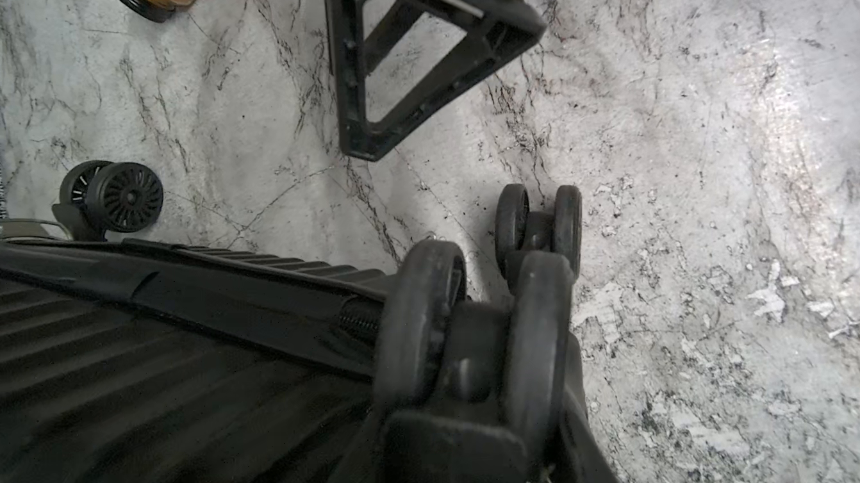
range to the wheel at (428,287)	9.1 centimetres
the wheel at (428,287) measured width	1.3 centimetres
